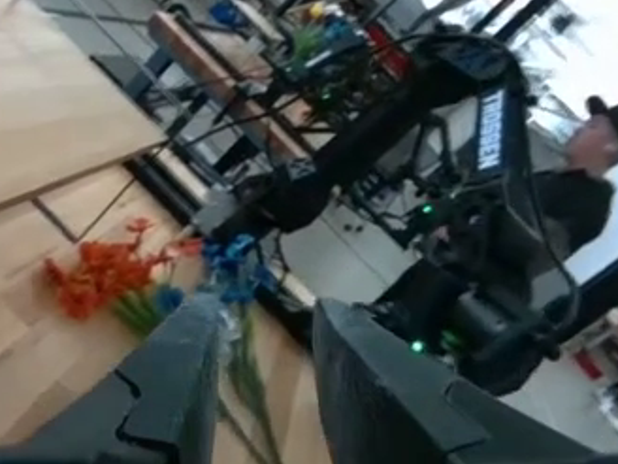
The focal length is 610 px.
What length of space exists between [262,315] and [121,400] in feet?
2.480

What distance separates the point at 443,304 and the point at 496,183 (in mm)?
116

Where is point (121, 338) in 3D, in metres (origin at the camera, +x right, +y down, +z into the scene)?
(-0.174, 0.099, 0.547)

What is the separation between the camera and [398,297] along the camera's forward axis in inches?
23.04

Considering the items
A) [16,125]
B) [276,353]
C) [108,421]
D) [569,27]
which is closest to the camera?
[108,421]

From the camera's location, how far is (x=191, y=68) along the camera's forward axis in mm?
1826

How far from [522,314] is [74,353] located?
364 mm

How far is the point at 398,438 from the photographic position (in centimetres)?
7.2

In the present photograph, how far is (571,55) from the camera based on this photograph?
4355 mm

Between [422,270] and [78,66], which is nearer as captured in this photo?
[78,66]

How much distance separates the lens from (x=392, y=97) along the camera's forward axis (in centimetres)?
74.0

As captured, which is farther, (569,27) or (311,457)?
(569,27)

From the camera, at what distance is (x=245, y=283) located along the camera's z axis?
78.5cm

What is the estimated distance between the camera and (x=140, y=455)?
0.052 meters

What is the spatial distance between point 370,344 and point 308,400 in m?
0.680

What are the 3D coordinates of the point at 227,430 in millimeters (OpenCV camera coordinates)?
(-79, 188, 574)

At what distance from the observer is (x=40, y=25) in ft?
1.693

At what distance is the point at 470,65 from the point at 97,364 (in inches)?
18.91

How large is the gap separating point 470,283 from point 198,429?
492 mm

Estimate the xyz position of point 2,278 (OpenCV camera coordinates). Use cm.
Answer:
(-25.5, 3.9, 47.8)

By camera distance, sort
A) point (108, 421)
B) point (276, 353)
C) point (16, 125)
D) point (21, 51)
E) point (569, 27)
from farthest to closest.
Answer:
1. point (569, 27)
2. point (276, 353)
3. point (21, 51)
4. point (16, 125)
5. point (108, 421)

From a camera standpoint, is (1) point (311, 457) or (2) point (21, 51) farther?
(1) point (311, 457)

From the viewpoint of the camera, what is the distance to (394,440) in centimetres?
7.3
